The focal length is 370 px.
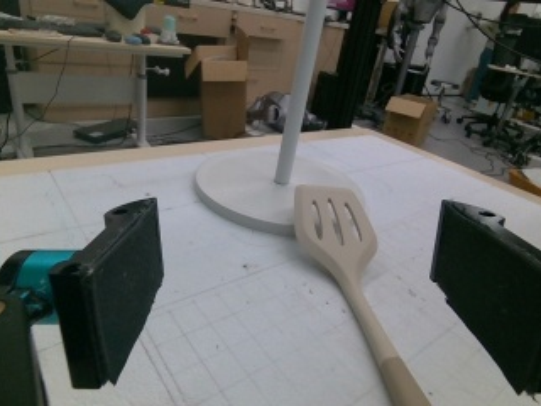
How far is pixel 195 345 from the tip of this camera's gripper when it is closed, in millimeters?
161

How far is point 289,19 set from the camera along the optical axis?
9.875 ft

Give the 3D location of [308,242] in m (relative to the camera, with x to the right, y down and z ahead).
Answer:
(0.034, 0.036, 0.336)

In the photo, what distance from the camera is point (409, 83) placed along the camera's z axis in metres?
4.139

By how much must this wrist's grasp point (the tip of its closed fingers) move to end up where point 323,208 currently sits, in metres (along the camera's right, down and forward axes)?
(0.047, -0.001, 0.264)

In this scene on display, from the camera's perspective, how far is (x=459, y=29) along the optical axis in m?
4.380

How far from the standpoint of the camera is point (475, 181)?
60.6 centimetres

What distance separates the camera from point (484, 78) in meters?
3.765

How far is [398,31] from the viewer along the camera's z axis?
3.598 metres

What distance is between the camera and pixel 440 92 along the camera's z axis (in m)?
4.398

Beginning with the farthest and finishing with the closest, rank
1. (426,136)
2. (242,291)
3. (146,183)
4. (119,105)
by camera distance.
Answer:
(426,136)
(119,105)
(146,183)
(242,291)

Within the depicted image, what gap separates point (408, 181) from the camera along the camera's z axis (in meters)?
0.560

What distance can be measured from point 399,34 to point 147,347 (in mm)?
4063

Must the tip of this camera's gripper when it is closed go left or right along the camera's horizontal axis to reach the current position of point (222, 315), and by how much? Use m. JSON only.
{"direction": "left", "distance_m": 0.042}

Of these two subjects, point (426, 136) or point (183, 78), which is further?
point (426, 136)

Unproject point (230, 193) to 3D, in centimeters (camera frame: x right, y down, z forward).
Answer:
(-4.5, -1.0, 41.3)

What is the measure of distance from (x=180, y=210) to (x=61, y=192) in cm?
12.6

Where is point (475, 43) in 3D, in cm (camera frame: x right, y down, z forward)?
(255.7, -199.1, 459.9)

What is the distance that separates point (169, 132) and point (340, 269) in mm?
2363

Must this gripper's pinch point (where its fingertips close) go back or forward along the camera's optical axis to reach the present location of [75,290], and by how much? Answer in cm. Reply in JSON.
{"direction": "back", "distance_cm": 5.4}

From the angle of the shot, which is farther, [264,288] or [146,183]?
[146,183]

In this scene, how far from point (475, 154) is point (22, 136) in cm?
337.3

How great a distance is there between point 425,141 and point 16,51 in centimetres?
311.7

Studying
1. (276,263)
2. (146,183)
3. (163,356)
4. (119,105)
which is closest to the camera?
(163,356)

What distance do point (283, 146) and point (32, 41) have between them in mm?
1319

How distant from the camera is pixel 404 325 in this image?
28.5 cm

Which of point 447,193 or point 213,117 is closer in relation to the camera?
point 447,193
